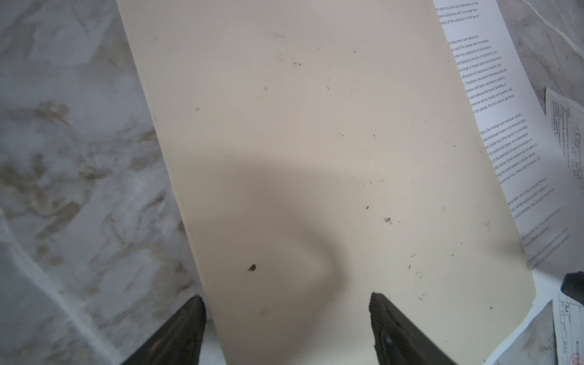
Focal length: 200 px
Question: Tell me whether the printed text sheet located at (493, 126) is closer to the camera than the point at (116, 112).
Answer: Nope.

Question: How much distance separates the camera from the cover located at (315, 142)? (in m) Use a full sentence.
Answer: Relative to the camera, the cover located at (315, 142) sits at a depth of 0.120 meters.

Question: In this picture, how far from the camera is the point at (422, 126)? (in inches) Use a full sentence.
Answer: The camera sees the point at (422, 126) at a depth of 6.2 inches.

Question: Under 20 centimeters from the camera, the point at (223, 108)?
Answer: Yep.

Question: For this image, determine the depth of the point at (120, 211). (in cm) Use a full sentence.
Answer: From the viewpoint of this photo, the point at (120, 211) is 10.4 centimeters away.

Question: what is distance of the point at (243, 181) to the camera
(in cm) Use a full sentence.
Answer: The camera sees the point at (243, 181) at a depth of 10.8 centimeters.

